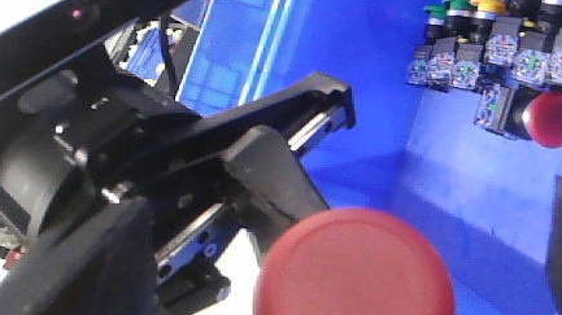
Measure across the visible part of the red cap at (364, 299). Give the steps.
True size ≈ 3.7 cm
Endpoints: (255, 299), (453, 299)
Apparent size = 453 − 255 = 198 px
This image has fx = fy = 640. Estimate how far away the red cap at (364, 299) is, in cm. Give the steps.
Distance = focal length × true size ÷ apparent size = 640 × 3.7 ÷ 198 = 12.0 cm
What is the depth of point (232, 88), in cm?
104.2
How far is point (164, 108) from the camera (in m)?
0.200
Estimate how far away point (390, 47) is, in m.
0.612
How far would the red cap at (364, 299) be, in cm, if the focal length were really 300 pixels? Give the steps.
Distance = focal length × true size ÷ apparent size = 300 × 3.7 ÷ 198 = 5.6 cm
